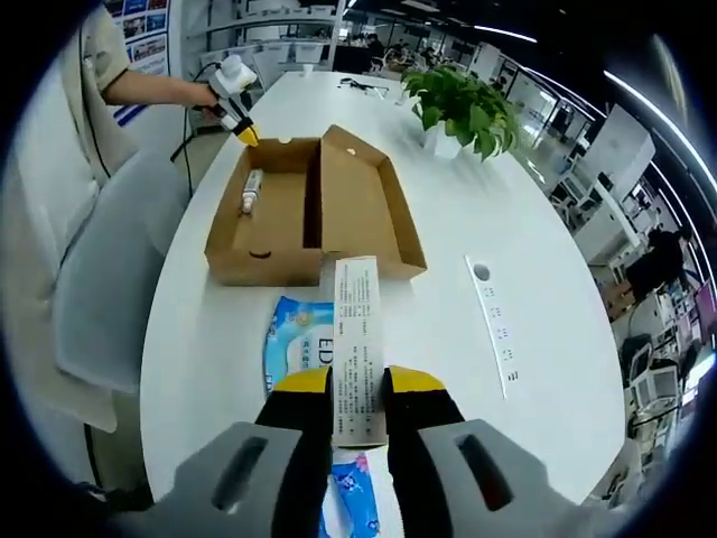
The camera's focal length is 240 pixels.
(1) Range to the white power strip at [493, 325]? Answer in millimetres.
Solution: I'd estimate 359 millimetres.
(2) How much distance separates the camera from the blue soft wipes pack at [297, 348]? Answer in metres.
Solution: Roughly 0.256 metres.
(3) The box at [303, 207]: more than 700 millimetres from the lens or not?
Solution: No
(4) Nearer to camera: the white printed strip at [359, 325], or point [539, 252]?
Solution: The white printed strip at [359, 325] sits closer.
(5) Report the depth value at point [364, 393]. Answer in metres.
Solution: I'd estimate 0.105 metres.
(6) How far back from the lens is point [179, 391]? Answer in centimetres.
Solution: The depth is 21.6 centimetres.
